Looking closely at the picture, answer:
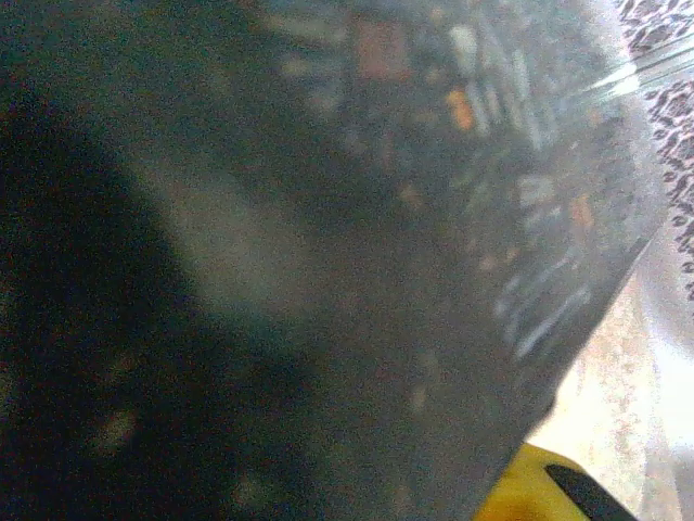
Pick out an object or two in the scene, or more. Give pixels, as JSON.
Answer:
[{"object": "tin", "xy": [358, 217]}]

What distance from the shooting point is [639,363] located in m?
0.423

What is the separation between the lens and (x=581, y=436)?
27.7 cm

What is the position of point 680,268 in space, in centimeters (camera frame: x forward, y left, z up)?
(52.1, -42.1, -0.6)

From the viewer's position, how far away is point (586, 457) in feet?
0.902

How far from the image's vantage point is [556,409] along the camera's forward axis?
0.256 metres

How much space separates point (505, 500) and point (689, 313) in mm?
600

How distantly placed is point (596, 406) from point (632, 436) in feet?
0.292

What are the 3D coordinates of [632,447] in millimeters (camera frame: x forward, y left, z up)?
(353, -245, -154)

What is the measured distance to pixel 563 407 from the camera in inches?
10.40

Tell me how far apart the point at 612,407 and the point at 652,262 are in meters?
0.301

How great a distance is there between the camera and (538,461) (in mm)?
65

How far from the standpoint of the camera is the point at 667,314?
52.2cm

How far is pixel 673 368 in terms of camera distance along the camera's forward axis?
510 millimetres
